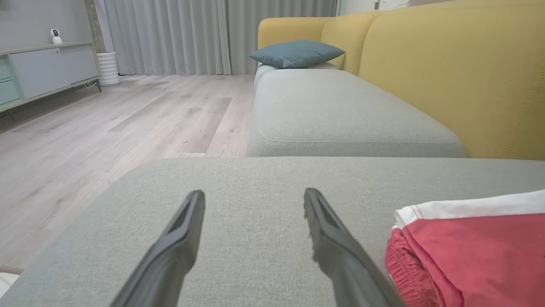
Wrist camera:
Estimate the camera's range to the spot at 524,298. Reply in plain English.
The estimated depth of the spot at 524,298 from the camera is 15.5 centimeters.
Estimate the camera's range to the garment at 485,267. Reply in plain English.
The estimated depth of the garment at 485,267 from the camera is 17.3 centimeters.
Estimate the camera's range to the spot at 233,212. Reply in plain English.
The estimated depth of the spot at 233,212 from the camera is 31.4 centimeters.
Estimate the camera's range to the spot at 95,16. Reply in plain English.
The estimated depth of the spot at 95,16 from the camera is 275.0 centimeters.
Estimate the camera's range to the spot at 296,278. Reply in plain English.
The estimated depth of the spot at 296,278 from the camera is 22.9 centimeters.
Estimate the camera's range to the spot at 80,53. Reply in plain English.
The estimated depth of the spot at 80,53 from the camera is 234.7 centimeters.
